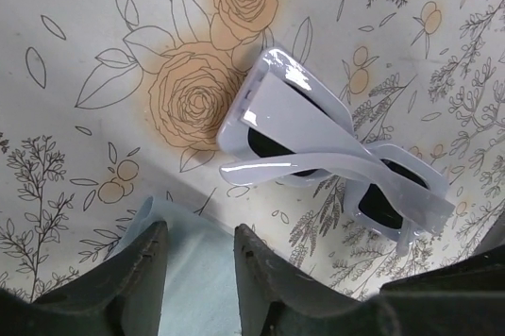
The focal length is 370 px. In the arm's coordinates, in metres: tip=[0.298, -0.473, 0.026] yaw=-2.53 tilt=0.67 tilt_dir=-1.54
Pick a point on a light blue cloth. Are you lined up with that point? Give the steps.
Light blue cloth: at (199, 328)
Going straight down, the gripper lands at: (194, 225)
Error right in the image ≈ 0.006 m
Error up in the image ≈ -0.059 m
Image right, in the arm's axes = (cos(yaw), sin(yaw)) = (cos(-2.53), sin(-2.53)) = (-0.819, -0.574)
Image up, in the arm's axes = (-sin(yaw), cos(yaw)) = (0.574, -0.819)
Move = error right × image right + error up × image up = 0.006 × (-0.819, -0.574) + (-0.059) × (0.574, -0.819) = (-0.039, 0.045) m
Goal = tip + move = (0.298, -0.473) + (-0.039, 0.045) = (0.259, -0.428) m
Length of the move = √((-0.039)² + 0.045²) = 0.060 m
Lined up (within 0.02 m)? 0.060 ≥ 0.02, so no
